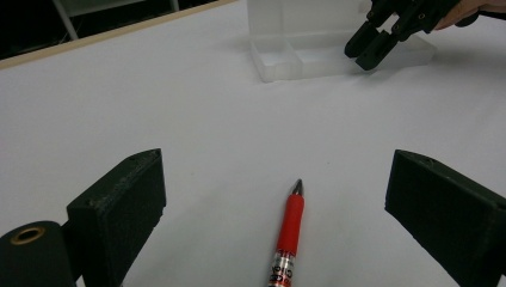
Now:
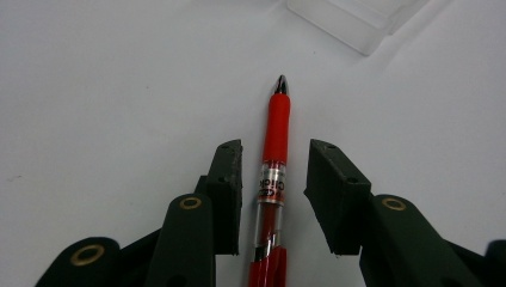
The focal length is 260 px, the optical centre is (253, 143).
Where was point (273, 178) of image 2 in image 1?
[284, 266]
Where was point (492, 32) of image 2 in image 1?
[479, 164]
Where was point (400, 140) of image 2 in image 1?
[396, 248]
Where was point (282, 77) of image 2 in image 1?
[299, 181]
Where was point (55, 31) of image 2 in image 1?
[133, 122]
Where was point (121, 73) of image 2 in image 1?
[175, 160]
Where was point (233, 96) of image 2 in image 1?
[258, 190]
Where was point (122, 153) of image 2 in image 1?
[164, 225]
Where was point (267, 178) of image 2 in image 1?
[279, 265]
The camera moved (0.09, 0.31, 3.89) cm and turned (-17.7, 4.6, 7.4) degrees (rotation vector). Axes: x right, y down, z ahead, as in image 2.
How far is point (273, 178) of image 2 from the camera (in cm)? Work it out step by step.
In image 1: (284, 266)
Lens distortion: small
Corrected for the turn = (284, 266) rotated by (17.7, -4.6, -7.4) degrees = (270, 174)
Disparity in y = 174 - 178 = -4 px, too small to triangulate
Depth by eye: about 12.0 cm
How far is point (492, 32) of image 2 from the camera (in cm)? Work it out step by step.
In image 1: (479, 164)
Lens distortion: small
Corrected for the turn = (479, 164) rotated by (17.7, -4.6, -7.4) degrees = (448, 56)
Disparity in x = 448 - 492 = -44 px
Pixels from centre = 448 - 253 = 195 px
Depth = (focal length * move right - pixels from centre * move ahead) / disparity = (260 * 0.09 - 195 * 3.89) / (-44) = (23.4 - 758.55) / (-44) = -735.15 / (-44) = 16.7 cm
